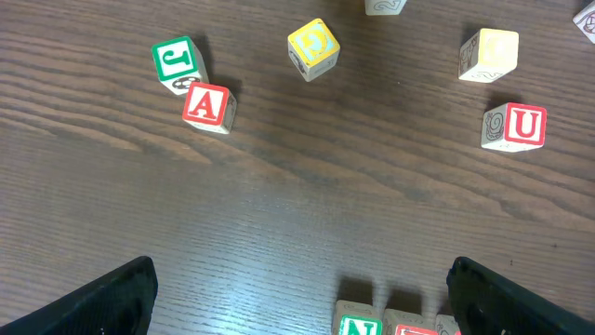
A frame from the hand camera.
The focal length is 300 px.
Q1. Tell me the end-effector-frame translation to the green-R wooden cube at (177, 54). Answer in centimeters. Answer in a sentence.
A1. The TCP reaches the green-R wooden cube at (177, 54) after a tool-frame translation of 9.2 cm to the left, 5.0 cm up and 17.0 cm forward.

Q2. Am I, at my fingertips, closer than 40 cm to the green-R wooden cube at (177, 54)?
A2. Yes

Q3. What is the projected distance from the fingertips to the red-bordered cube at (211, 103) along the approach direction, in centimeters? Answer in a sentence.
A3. Looking down the gripper's axis, the fingertips are behind the red-bordered cube at (211, 103) by 15.0 cm.

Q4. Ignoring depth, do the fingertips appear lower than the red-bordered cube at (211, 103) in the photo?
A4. Yes.

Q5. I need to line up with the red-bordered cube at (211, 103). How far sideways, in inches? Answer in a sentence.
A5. The TCP must translate sideways to align with the red-bordered cube at (211, 103), by 2.6 in to the left.

